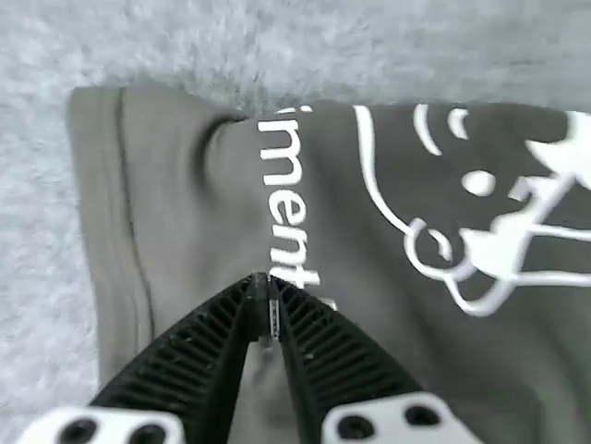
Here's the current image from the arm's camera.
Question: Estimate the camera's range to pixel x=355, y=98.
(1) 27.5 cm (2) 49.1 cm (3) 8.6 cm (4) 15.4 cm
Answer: (4)

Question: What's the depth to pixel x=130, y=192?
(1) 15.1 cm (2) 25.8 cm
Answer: (1)

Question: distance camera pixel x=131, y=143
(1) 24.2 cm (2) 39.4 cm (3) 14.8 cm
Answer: (3)

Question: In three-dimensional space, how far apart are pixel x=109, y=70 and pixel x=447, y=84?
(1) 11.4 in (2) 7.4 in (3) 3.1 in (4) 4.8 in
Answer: (4)

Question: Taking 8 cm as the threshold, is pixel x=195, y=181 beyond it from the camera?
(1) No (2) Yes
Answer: (2)

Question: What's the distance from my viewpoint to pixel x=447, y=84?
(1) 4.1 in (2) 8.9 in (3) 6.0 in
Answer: (3)

